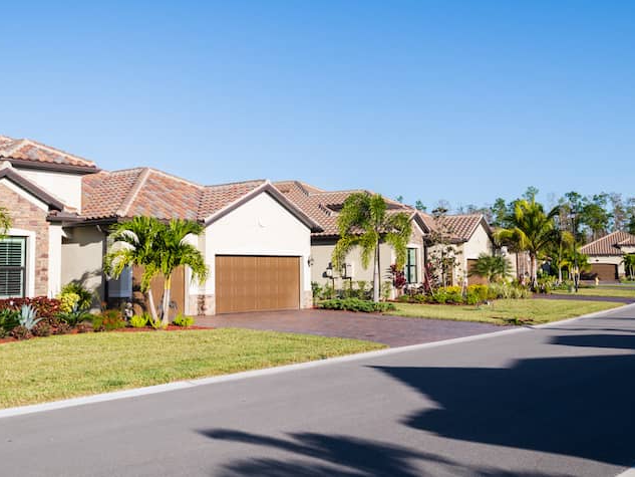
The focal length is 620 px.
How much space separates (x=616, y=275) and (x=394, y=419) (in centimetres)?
7649

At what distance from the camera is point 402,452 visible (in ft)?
20.1

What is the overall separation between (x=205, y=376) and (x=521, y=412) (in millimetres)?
5330

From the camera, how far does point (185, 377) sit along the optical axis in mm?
10469

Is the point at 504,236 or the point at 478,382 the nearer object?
the point at 478,382

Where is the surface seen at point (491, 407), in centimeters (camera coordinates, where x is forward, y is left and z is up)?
(802, -224, -218)

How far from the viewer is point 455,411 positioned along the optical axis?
785 cm

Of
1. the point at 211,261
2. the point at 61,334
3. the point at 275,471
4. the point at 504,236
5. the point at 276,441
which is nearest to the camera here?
the point at 275,471

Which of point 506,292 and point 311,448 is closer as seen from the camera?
point 311,448

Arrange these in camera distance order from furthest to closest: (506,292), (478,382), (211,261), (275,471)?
(506,292) → (211,261) → (478,382) → (275,471)

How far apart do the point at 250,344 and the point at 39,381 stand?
5.12m

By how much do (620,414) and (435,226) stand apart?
3056cm

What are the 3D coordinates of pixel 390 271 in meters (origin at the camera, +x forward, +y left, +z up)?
(30.70, -3.61, -1.63)

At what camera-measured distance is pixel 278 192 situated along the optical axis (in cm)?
2493

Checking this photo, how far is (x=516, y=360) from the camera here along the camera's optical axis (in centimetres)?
1220

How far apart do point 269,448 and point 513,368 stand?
250 inches

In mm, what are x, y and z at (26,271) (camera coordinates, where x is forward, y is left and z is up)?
(17583, 8142, -928)

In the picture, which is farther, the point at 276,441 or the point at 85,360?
the point at 85,360

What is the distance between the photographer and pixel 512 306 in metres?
27.6

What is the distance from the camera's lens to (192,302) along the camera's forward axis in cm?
2191

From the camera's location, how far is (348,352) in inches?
523

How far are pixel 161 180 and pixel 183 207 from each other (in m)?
2.37

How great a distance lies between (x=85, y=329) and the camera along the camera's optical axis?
16523 millimetres
